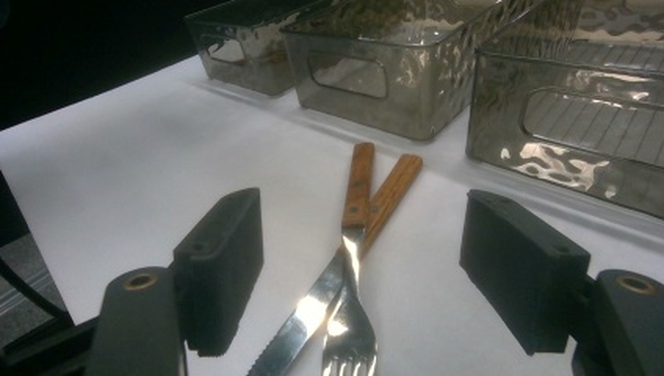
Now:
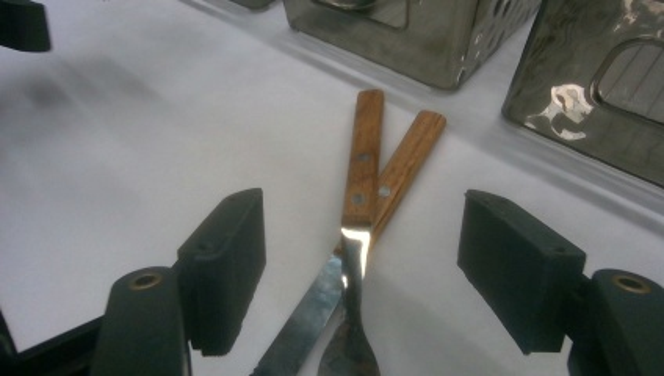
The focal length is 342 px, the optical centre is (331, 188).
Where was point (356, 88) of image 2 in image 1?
[352, 144]
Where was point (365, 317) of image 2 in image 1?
[362, 300]
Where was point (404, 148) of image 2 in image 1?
[390, 179]
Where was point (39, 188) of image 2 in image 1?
[101, 225]
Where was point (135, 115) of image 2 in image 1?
[178, 171]
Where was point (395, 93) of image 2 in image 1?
[383, 145]
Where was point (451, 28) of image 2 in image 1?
[419, 94]
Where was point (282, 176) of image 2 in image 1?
[295, 206]
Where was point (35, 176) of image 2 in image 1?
[97, 217]
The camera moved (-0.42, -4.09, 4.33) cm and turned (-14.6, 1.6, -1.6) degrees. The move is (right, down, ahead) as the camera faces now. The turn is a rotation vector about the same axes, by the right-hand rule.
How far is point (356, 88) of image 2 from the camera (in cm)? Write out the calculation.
Match in image 1: (352, 144)
Lens distortion: small
Without the rotation = (352, 144) rotated by (14.6, -1.6, 1.6) degrees = (346, 51)
Parallax in y = 51 - 88 = -37 px
Pixels from centre = 51 - 188 = -137 px
Depth = (focal length · move down - pixels from centre · move ahead) / parallax = (342 · (-4.09) - (-137) · 4.33) / (-37) = (-1398.78 - (-593.21)) / (-37) = -805.57 / (-37) = 21.8 cm
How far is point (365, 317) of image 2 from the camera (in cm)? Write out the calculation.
Match in image 1: (362, 300)
Lens distortion: small
Without the rotation = (362, 300) rotated by (14.6, -1.6, 1.6) degrees = (349, 210)
Parallax in y = 210 - 317 = -107 px
Pixels from centre = 210 - 188 = 22 px
Depth = (focal length · move down - pixels from centre · move ahead) / parallax = (342 · (-4.09) - 22 · 4.33) / (-107) = (-1398.78 - 95.26) / (-107) = -1494.04 / (-107) = 14.0 cm
